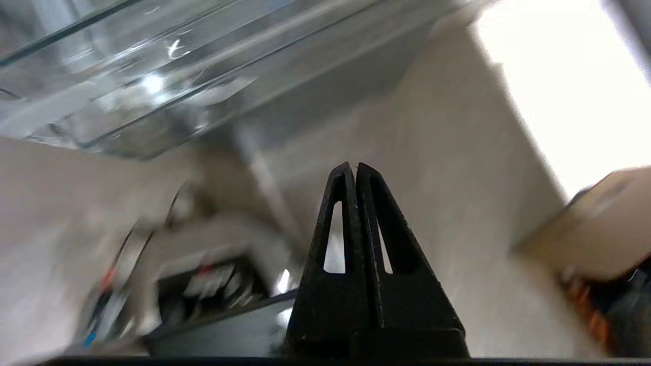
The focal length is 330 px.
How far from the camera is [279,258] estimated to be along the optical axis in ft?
2.928

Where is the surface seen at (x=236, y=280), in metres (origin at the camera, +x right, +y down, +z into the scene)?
(-0.236, 0.250, 0.849)

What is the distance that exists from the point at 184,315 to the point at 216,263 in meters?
0.160

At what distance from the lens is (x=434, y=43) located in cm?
105.6

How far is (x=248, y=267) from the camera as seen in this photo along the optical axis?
85.7 cm

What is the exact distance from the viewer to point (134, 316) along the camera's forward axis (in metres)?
0.875

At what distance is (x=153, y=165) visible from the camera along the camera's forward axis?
110.6 cm

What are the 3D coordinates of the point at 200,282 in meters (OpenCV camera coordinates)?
(-0.330, 0.256, 0.848)

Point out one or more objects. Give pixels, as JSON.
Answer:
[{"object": "fridge drawer", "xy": [101, 92]}]

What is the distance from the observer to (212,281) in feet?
2.779

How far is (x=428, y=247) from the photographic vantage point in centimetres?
112.3

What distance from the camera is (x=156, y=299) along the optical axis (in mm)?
853

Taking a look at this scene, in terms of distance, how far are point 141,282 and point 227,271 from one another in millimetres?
231
